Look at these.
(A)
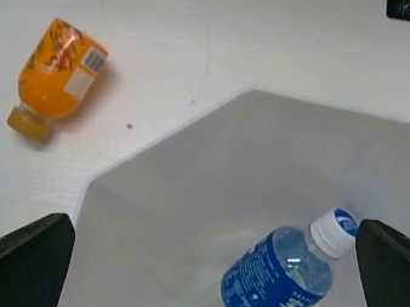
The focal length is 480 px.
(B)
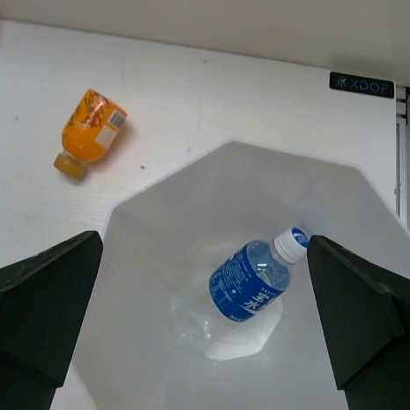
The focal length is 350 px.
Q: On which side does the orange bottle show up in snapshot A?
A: left
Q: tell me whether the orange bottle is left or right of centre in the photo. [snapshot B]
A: left
